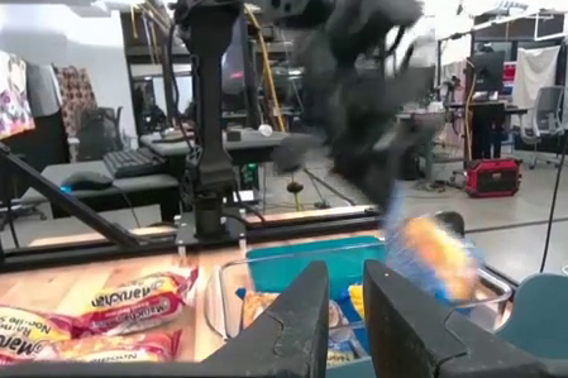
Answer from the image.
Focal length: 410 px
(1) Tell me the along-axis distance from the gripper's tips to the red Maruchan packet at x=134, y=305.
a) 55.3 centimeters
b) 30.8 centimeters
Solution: b)
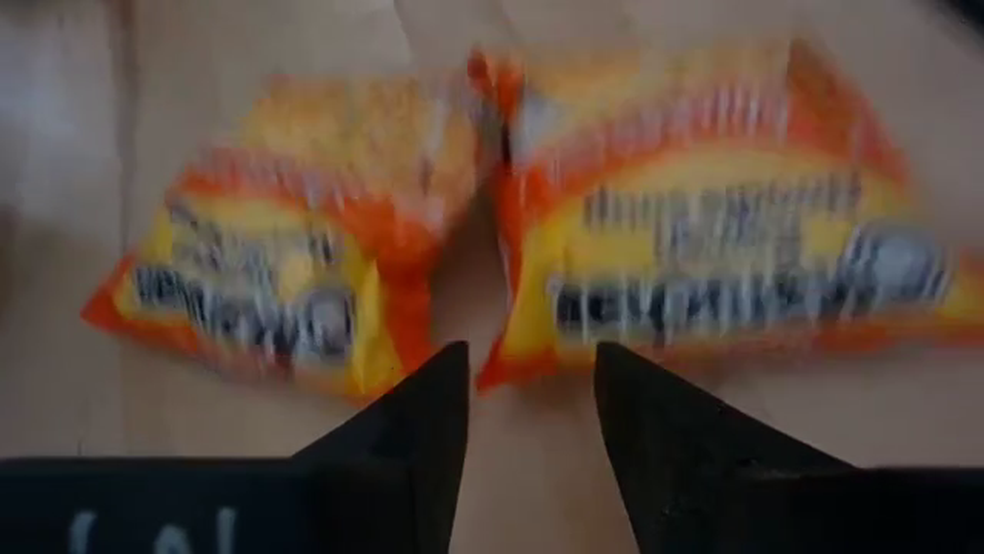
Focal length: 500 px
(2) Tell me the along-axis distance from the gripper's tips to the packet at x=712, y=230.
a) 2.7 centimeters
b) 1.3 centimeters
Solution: a)
